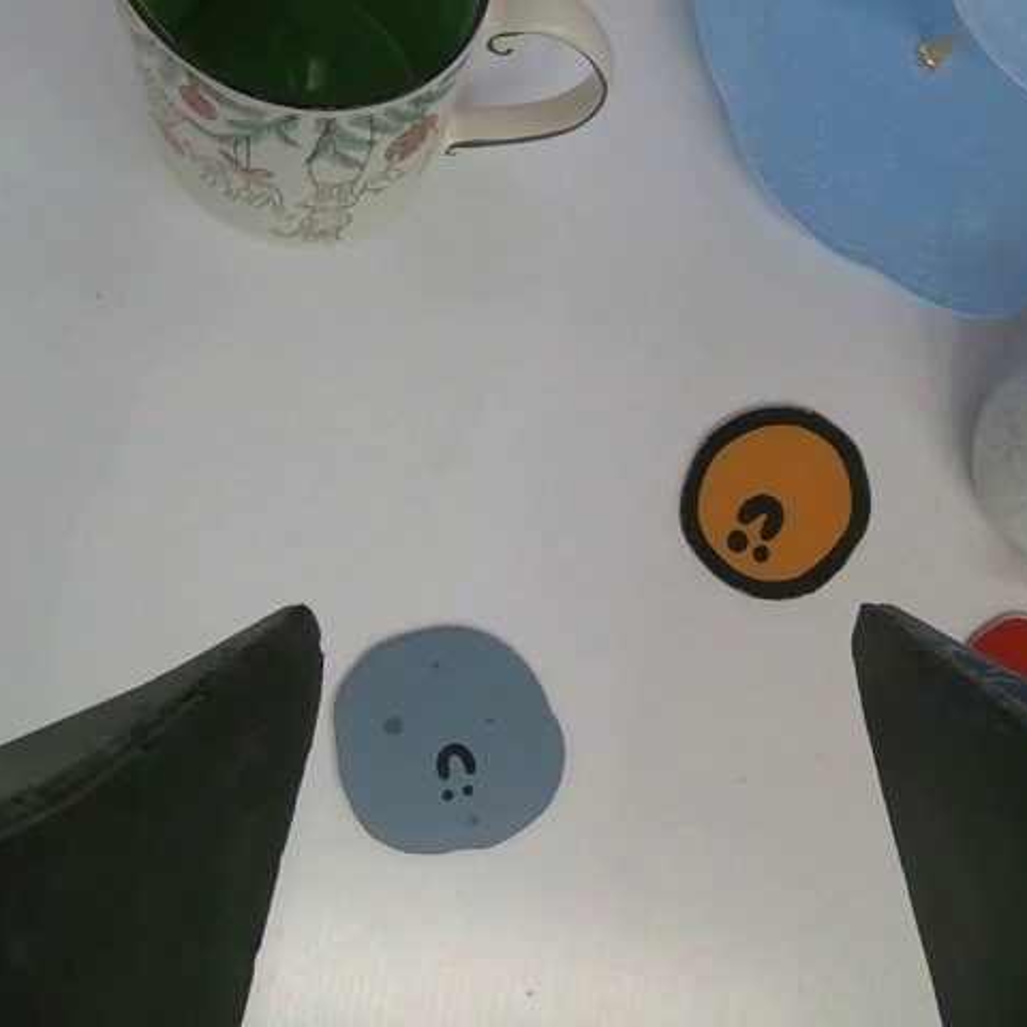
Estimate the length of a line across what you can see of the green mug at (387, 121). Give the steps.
True size ~ 14.4 cm
Endpoints: (155, 121), (587, 121)
Apparent size = 587 - 155 = 432 px
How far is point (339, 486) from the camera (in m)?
0.344
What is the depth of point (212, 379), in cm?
33.3
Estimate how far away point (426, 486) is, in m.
0.354
